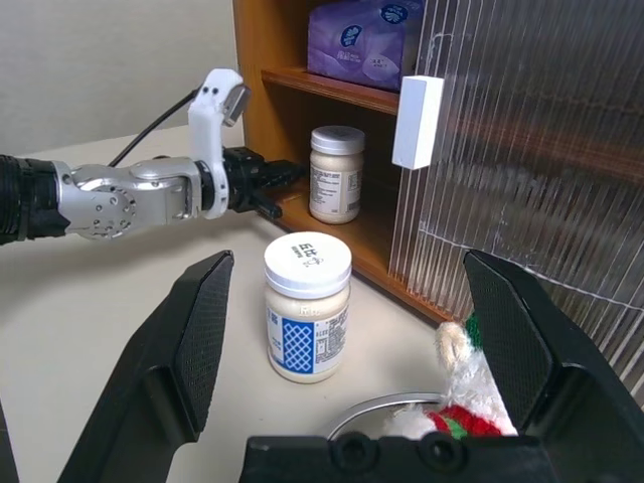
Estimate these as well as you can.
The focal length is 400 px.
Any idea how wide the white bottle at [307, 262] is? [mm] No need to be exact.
49 mm.

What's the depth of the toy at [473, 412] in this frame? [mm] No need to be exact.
171 mm.

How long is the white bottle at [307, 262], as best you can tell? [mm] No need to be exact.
98 mm.

